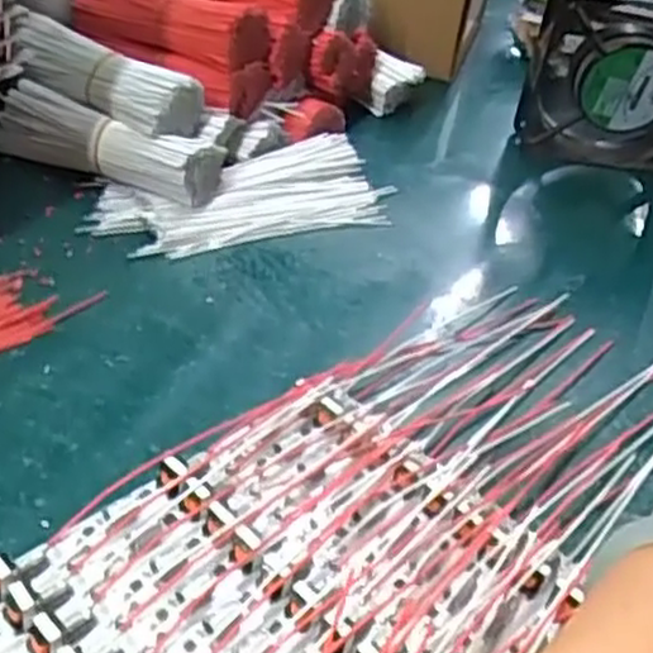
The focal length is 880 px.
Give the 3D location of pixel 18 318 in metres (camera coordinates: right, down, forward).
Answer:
(-0.148, -0.004, 0.415)

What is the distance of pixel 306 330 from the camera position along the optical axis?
1.480ft

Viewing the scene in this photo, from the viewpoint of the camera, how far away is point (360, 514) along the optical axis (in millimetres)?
349

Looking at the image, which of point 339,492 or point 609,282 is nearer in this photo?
point 339,492

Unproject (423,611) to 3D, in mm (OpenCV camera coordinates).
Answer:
(34, 102, 328)

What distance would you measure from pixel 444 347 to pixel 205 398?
0.396 ft

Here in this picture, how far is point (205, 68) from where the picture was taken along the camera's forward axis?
52.9 centimetres

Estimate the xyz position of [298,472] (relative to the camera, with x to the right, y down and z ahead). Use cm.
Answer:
(-1.2, 5.9, 36.3)

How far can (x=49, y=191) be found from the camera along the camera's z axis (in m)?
0.511

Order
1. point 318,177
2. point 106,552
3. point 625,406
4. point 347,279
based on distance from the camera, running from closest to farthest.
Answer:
point 106,552
point 625,406
point 347,279
point 318,177

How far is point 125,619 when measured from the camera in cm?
30.7

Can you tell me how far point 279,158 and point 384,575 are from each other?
0.297 metres

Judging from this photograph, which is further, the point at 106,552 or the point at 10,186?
the point at 10,186

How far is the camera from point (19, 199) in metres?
0.499

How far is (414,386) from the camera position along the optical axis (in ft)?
1.345

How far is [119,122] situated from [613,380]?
0.995 ft

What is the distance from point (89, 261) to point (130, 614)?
21.1 cm

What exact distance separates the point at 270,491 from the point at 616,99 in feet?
1.324

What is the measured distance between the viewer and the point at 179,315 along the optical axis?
44.4cm

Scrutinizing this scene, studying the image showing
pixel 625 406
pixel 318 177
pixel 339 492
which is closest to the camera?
pixel 339 492

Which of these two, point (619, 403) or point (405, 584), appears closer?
point (405, 584)

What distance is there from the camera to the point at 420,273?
0.511 metres

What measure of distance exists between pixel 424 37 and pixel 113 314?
0.400 m
